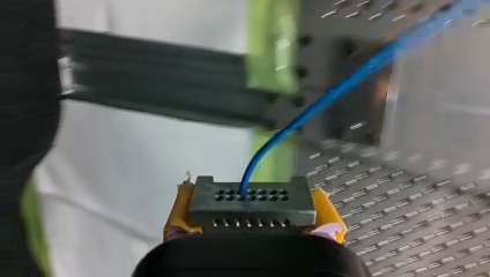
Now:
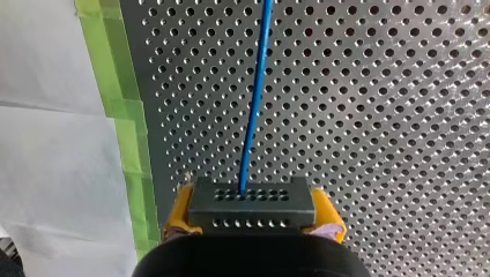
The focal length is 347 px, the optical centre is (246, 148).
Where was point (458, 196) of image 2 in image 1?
out of view
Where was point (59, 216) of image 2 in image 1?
out of view
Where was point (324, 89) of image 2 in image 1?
out of view
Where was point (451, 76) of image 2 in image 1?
out of view
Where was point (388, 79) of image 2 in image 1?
out of view
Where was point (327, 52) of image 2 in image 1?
out of view
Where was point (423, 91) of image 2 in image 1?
out of view
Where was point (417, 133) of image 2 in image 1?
out of view
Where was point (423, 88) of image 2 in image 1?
out of view
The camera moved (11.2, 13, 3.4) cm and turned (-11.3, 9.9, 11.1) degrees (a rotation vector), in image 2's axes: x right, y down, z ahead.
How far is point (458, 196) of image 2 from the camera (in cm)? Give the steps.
Same point in image 1: out of view, so can't triangulate
Depth ≈ 41.9 cm
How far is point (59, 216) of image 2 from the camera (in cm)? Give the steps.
Same point in image 1: out of view, so can't triangulate
Depth ≈ 56.7 cm
